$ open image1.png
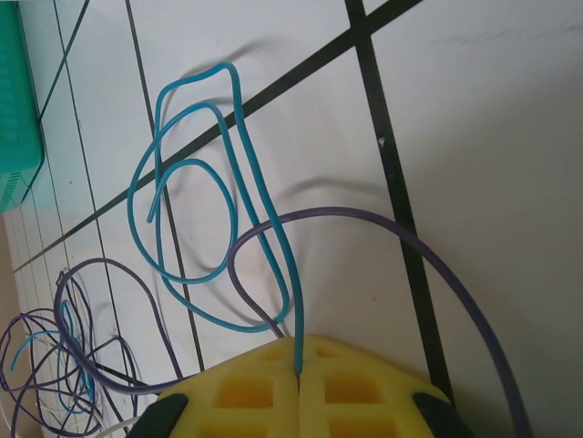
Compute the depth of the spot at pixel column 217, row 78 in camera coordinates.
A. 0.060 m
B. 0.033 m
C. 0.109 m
C
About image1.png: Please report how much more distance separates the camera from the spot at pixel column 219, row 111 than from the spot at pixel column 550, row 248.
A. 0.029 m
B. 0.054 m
B
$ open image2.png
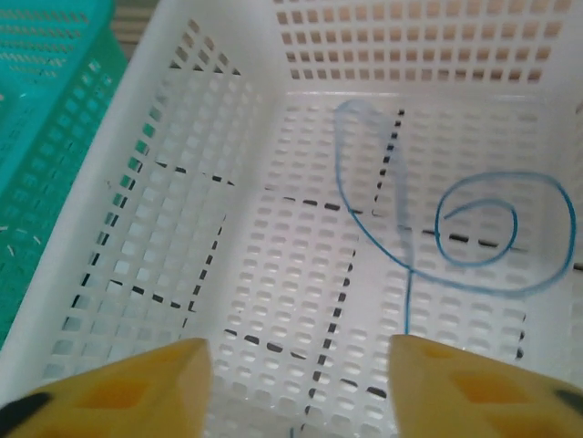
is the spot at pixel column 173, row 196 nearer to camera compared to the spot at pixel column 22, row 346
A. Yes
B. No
B
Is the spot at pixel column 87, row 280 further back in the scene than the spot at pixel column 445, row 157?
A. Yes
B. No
B
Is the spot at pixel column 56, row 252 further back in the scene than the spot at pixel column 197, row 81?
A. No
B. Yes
A
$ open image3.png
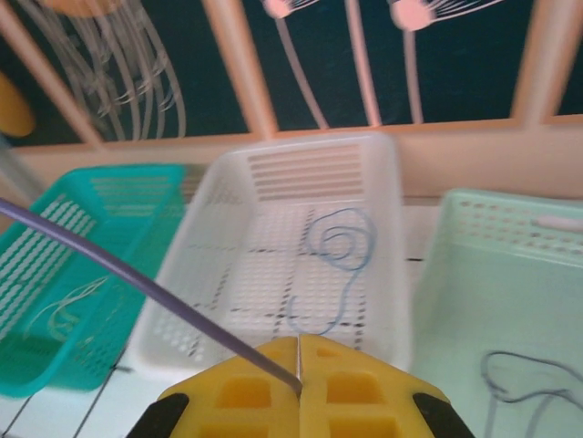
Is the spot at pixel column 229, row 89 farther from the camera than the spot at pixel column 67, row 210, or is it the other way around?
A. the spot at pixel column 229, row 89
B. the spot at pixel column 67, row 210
B
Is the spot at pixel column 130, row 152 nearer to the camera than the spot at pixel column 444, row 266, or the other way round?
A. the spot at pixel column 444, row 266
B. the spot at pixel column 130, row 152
A
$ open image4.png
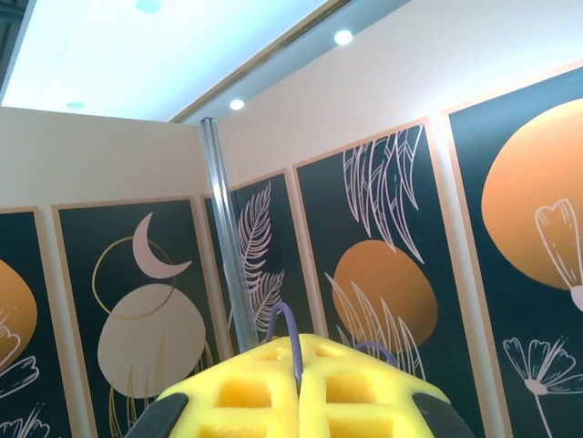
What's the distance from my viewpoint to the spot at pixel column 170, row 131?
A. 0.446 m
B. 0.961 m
B
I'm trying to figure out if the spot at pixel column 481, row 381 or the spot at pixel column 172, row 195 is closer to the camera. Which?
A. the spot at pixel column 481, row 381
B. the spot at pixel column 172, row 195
A
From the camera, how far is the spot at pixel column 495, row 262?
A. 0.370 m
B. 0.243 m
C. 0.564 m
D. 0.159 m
C
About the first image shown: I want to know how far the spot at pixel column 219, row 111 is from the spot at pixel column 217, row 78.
0.010 m
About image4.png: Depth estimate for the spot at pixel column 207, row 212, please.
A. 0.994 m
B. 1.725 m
A
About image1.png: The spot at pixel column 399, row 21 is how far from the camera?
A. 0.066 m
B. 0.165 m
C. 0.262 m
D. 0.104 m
A
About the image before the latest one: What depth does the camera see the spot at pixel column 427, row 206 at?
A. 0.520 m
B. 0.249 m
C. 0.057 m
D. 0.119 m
A
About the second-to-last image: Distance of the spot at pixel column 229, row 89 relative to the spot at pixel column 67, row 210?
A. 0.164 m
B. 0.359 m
B
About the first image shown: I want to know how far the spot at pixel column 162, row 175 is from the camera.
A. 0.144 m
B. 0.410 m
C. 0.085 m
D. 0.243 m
A
